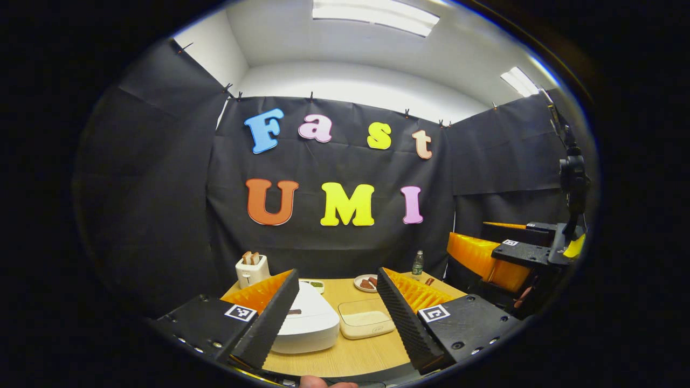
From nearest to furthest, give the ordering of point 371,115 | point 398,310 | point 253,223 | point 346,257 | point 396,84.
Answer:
point 398,310 < point 253,223 < point 346,257 < point 371,115 < point 396,84

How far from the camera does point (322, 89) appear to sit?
109.3 cm

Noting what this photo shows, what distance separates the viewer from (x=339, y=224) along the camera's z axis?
1.005 m

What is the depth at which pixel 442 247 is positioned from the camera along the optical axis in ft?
3.361

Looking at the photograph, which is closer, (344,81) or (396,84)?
(344,81)

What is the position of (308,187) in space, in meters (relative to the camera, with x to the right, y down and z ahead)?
(-0.208, -0.055, 0.988)

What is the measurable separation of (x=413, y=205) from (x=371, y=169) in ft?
1.251

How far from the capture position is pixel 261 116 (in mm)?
918

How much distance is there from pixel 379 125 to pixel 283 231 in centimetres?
100.7

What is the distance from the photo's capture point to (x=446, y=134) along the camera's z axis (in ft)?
3.815

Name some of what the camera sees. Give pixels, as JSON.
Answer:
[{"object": "white rice cooker", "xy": [306, 323]}, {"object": "light wooden table", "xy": [345, 355]}]

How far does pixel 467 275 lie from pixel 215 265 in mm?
1662

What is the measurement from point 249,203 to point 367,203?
0.705 m

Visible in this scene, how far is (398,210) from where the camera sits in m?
1.064

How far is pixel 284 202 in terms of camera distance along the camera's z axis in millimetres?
939

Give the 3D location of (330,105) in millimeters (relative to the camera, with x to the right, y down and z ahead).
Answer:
(-96, -730, 1060)

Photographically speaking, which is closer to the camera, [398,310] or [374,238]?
[398,310]

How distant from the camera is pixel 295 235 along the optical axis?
3.048 ft
